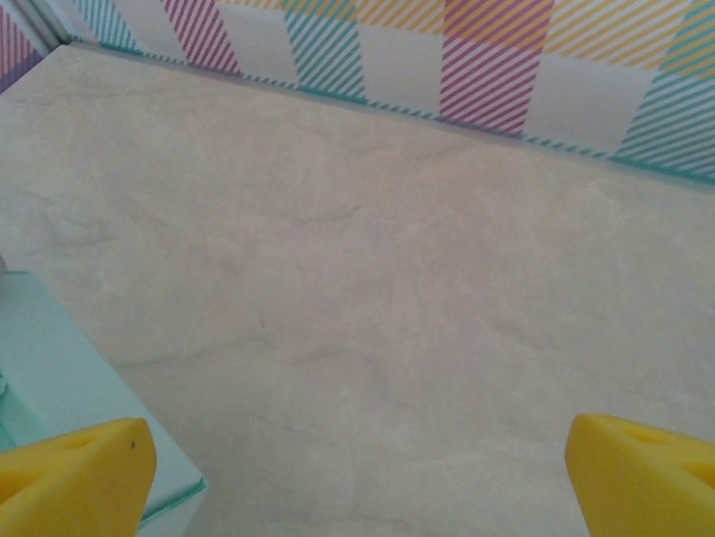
Query: I'd like the distance from the camera to the spot at pixel (198, 265). (in cm) A rough figure will do.
Result: 40 cm
Query: I'd like the distance from the camera to the spot at pixel (109, 528). (in cm) A rough figure will do.
Result: 8 cm
Query: I'd like the distance from the camera to the spot at pixel (54, 419). (in cm) A rough figure will do.
Result: 16 cm
Query: I'd like the distance from the camera to the spot at pixel (318, 48). (in cm) A rough figure will do.
Result: 48 cm
Query: I'd like the distance from the camera to the spot at pixel (342, 45). (in cm) A rough figure will do.
Result: 46 cm
Query: I'd like the distance from the camera to the spot at pixel (61, 191). (in cm) A rough figure will do.
Result: 48 cm
